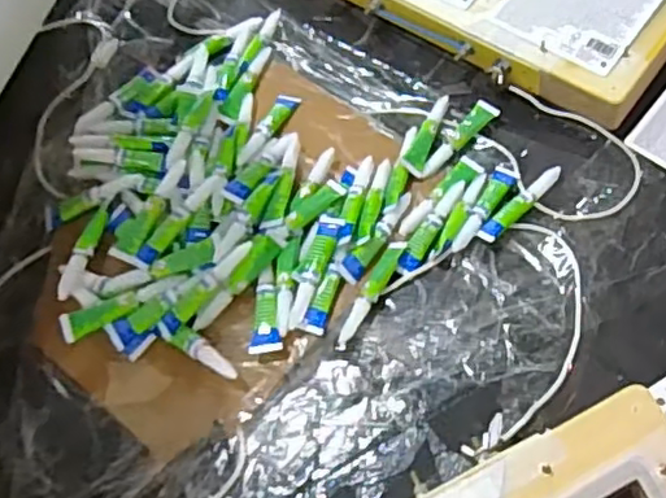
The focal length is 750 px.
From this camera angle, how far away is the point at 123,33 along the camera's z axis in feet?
2.338

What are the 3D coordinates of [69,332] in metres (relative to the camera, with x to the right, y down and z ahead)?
(-0.169, 0.052, 0.553)

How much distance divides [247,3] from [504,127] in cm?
27.8

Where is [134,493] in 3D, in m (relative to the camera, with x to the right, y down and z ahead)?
(-0.117, 0.149, 0.522)

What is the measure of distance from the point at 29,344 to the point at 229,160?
185mm

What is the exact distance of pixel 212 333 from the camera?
540 mm

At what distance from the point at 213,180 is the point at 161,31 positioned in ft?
0.670

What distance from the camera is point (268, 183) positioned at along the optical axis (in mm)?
576

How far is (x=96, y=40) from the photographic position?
71.2 centimetres

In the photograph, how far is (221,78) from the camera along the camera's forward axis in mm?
643

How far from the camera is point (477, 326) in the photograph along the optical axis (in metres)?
0.518

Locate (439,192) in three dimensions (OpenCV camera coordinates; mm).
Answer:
(81, -43, 555)

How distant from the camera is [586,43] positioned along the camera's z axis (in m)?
0.557

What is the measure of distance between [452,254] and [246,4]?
0.328 m

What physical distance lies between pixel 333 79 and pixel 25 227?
0.264m

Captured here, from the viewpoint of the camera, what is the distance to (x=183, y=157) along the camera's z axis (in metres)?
0.599

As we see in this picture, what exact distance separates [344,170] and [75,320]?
207mm

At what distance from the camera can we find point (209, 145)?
0.606m
